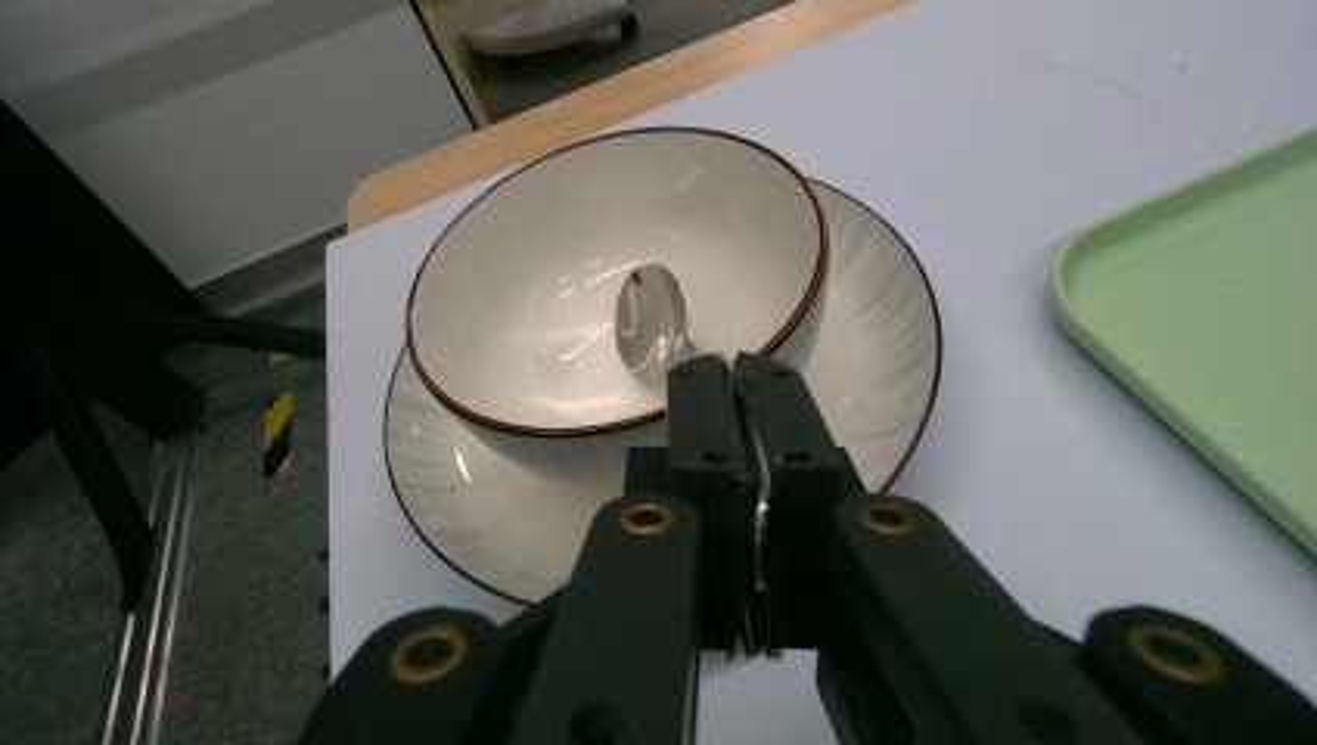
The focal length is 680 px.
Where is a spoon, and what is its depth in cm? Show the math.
Pixel: (656, 349)
Opposite edges: (616, 333), (685, 312)
Apparent size = sqrt((685 - 616)^2 + (333 - 312)^2) = 72 px
Actual size ≈ 2.3 cm
Depth = focal length * actual size / apparent size = 680 * 2.3 / 72 = 21.7 cm
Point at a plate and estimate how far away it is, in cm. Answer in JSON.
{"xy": [501, 519], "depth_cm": 20.8}
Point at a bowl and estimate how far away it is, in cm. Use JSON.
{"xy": [678, 197], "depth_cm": 21.4}
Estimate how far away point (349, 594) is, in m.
0.219
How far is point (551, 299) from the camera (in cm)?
21.8
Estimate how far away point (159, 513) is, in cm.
110.4
